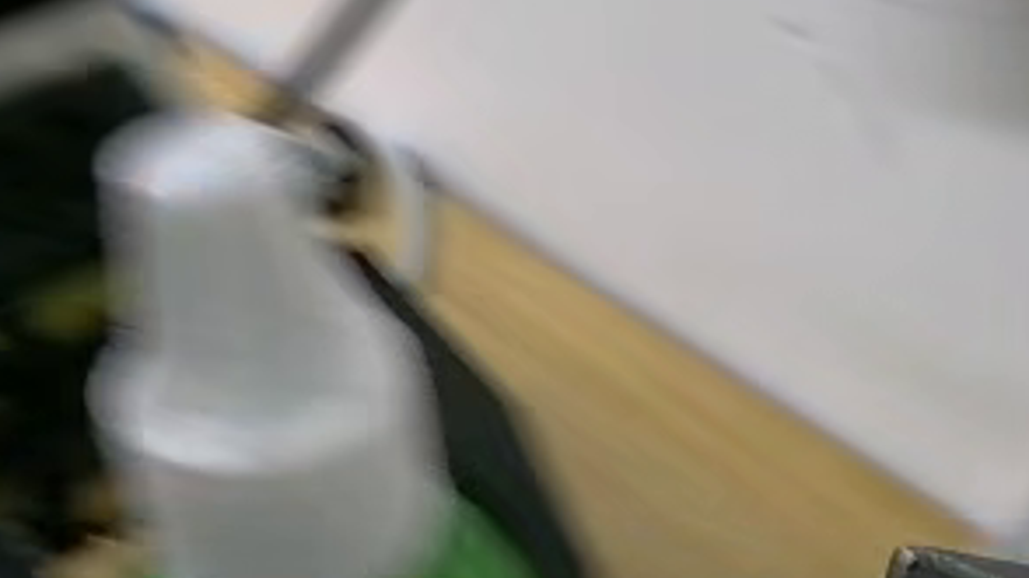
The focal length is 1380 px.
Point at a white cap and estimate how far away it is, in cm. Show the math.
Location: (260, 390)
Edge pixels: (101, 431), (379, 307)
Span in pixels = √((379 − 101)² + (431 − 307)²) = 304 px
Real span ≈ 2.9 cm
Depth = focal length × real span ÷ span in pixels = 1380 × 2.9 ÷ 304 = 13.2 cm
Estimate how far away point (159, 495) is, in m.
0.13
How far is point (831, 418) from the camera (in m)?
0.41
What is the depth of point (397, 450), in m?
0.13
